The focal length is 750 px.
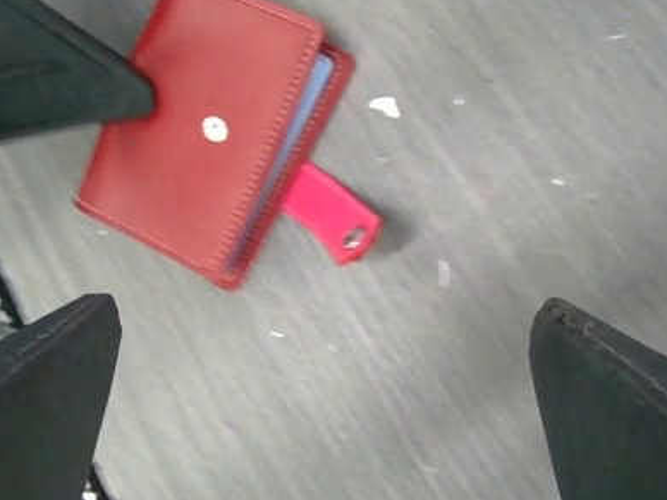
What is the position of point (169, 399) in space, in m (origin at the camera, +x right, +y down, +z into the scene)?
(-0.068, 0.062, 0.310)

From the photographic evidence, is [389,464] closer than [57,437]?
No

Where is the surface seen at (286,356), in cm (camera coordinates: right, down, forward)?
(-1.8, 4.1, 28.9)

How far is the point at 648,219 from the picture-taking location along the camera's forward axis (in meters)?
0.239

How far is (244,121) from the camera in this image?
27.2 cm

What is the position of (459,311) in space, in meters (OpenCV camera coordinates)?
(0.044, 0.022, 0.263)

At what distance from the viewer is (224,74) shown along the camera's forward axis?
27.3 centimetres

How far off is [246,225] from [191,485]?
0.368 ft

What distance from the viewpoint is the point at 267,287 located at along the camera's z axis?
0.292m

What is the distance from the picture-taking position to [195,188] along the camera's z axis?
28.0cm

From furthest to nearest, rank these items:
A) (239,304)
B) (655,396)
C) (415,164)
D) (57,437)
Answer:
(239,304) → (415,164) → (57,437) → (655,396)

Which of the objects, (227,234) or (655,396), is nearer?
(655,396)

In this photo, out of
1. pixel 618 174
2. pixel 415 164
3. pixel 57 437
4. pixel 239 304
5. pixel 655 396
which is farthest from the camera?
pixel 239 304

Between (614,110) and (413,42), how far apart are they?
0.243ft

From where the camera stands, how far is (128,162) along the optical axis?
11.40 inches

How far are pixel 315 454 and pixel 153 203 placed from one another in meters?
0.114

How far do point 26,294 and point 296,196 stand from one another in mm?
142

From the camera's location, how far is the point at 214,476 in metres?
0.303

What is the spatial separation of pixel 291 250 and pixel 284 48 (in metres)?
0.076

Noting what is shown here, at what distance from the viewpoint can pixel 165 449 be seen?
0.312m

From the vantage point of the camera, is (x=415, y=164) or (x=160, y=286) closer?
(x=415, y=164)

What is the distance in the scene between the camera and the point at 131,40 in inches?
12.35

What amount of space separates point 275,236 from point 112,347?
5.74 inches
